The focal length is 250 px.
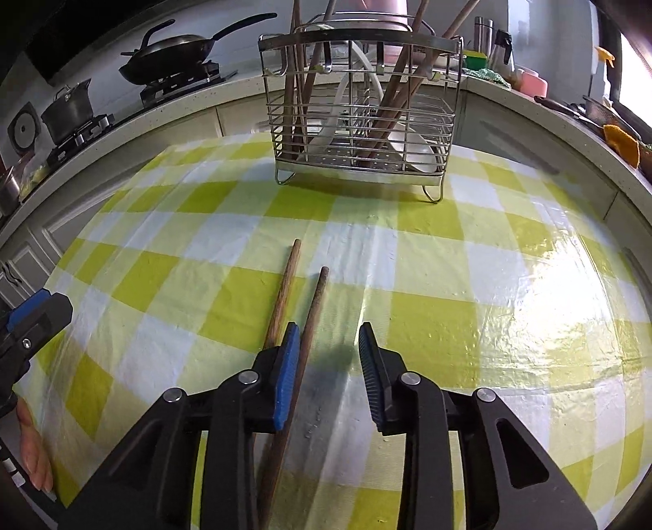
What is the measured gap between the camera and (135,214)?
9.69 inches

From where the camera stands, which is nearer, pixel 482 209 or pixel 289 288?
pixel 289 288

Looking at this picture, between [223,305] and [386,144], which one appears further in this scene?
[386,144]

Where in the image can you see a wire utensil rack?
[359,122]

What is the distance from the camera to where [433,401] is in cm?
6.3

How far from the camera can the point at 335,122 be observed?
0.604ft

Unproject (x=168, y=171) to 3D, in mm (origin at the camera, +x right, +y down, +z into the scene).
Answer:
(-247, -153, 314)

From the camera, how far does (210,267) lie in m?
0.177

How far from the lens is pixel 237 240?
0.193 meters

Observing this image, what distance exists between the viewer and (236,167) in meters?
0.281

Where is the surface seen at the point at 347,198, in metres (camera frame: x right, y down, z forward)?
(0.018, -0.064, 0.220)

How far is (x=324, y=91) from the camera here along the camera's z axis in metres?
0.416

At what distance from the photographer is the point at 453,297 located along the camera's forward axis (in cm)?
14.8

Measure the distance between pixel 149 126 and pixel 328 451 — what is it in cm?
56.3

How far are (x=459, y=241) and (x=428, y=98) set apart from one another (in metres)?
0.500

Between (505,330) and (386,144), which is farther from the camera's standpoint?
(386,144)

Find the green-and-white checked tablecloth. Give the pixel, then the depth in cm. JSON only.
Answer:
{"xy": [428, 318], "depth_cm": 14.0}

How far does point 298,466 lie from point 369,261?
0.437ft

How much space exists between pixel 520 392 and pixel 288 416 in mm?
133
